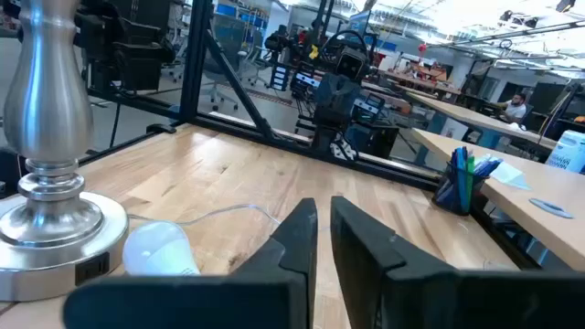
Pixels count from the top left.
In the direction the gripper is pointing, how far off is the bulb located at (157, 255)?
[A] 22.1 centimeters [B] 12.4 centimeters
B
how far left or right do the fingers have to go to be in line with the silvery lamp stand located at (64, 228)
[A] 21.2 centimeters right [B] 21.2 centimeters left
B
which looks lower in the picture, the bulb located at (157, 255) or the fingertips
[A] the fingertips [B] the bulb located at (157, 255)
B
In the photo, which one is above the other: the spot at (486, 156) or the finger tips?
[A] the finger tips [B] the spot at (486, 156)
B
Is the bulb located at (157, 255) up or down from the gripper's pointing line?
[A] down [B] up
A
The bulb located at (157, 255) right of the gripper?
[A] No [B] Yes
A
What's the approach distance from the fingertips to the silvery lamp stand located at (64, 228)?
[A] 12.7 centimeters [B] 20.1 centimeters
A
